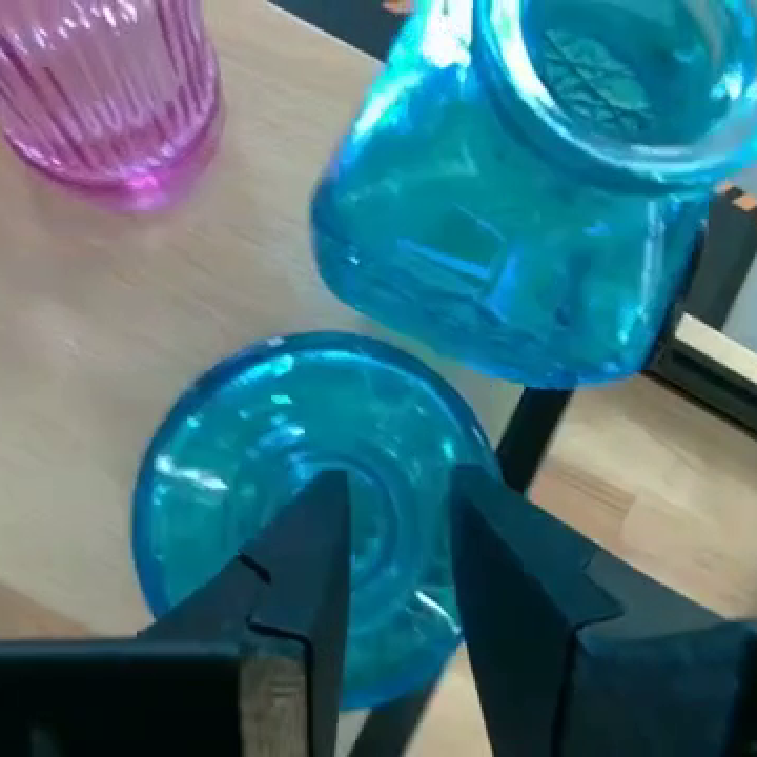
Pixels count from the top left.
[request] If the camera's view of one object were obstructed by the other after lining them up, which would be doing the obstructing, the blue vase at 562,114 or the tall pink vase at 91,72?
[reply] The blue vase.
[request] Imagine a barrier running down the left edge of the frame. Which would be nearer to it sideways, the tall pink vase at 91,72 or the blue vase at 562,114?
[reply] The tall pink vase.
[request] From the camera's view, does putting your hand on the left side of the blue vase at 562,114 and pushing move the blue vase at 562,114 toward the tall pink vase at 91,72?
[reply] No.
